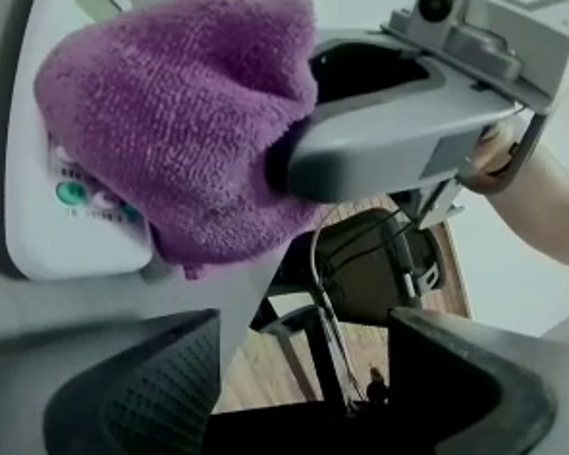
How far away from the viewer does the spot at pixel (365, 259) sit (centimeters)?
roughly 89.8 cm
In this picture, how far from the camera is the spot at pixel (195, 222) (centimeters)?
roughly 9.2 cm
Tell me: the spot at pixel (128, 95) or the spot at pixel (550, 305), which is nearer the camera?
the spot at pixel (128, 95)
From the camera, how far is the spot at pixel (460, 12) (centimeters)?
roughly 11.0 cm
